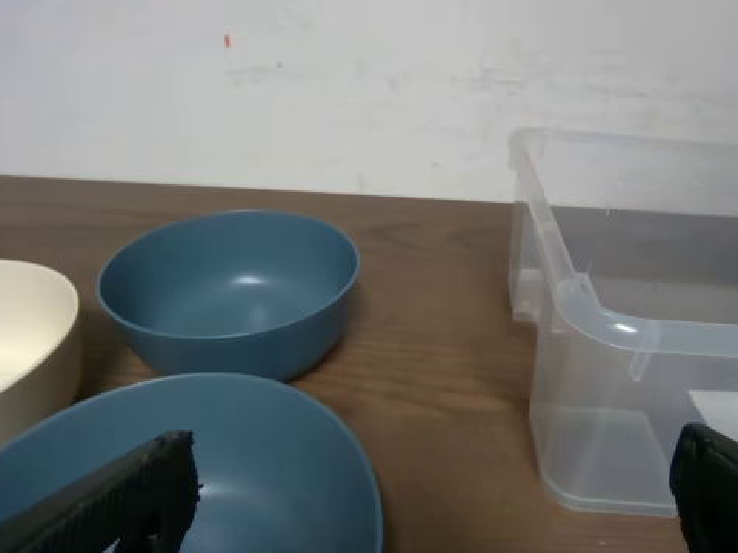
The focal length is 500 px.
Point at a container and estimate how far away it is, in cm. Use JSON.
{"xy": [714, 258], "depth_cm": 45.8}
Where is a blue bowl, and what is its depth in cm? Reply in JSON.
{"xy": [225, 289], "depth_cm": 40.1}
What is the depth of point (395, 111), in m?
0.551
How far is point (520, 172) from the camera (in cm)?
33.8
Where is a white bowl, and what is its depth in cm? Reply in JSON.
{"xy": [2, 301], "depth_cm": 33.3}
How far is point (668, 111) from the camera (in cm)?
54.7
